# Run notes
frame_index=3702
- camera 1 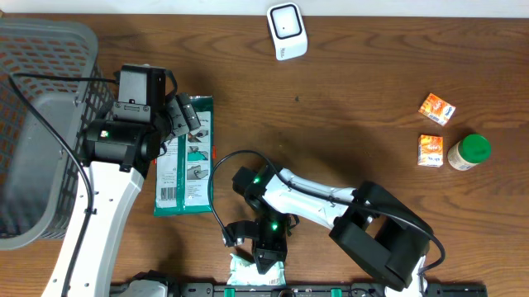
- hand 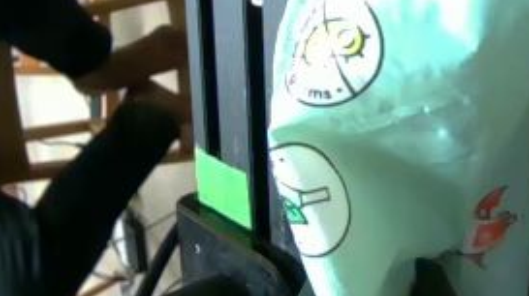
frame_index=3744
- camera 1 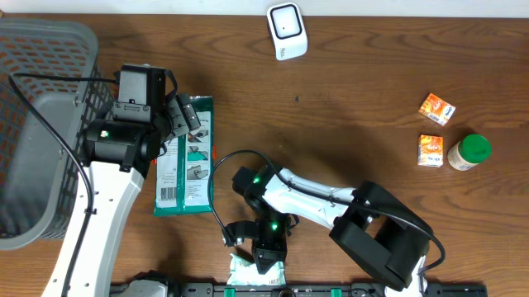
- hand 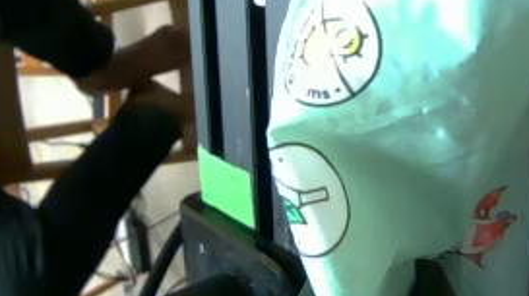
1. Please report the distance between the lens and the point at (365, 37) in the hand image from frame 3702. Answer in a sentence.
The camera sees the point at (365, 37) in the hand image from frame 3702 at a depth of 75 millimetres.
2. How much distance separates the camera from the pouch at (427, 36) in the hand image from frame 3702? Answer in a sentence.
The distance from the camera to the pouch at (427, 36) in the hand image from frame 3702 is 72 millimetres.
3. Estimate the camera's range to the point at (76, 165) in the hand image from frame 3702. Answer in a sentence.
The range from the camera to the point at (76, 165) in the hand image from frame 3702 is 1198 millimetres.
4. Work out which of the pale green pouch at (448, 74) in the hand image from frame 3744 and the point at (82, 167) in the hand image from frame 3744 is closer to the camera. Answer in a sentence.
Weighing the pale green pouch at (448, 74) in the hand image from frame 3744 against the point at (82, 167) in the hand image from frame 3744 for camera distance, the nearer is the pale green pouch at (448, 74) in the hand image from frame 3744.
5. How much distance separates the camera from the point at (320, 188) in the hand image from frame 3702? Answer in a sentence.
Along the camera's viewing axis, the point at (320, 188) in the hand image from frame 3702 is 77 millimetres out.
